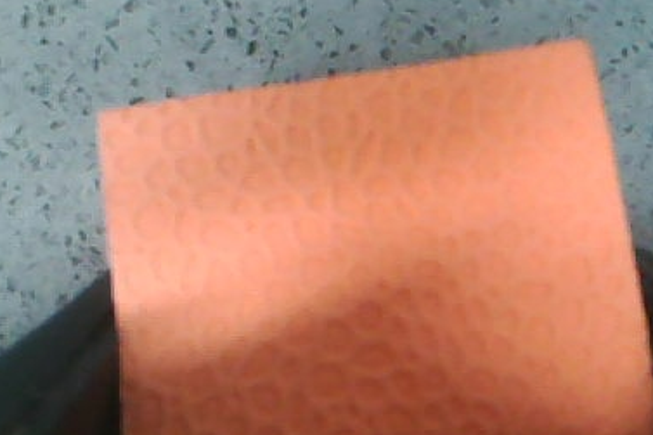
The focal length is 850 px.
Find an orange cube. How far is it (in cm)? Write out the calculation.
Location: (368, 290)
Edge pixels: (119, 337), (641, 302)
Apparent size = √((641 - 119)² + (337 - 302)²) = 523 px
Real size ≈ 5.8 cm
Depth = focal length · real size / apparent size = 850 · 5.8 / 523 = 9.4 cm
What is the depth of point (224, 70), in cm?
16.4
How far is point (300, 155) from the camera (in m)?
0.098
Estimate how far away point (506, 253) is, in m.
0.096
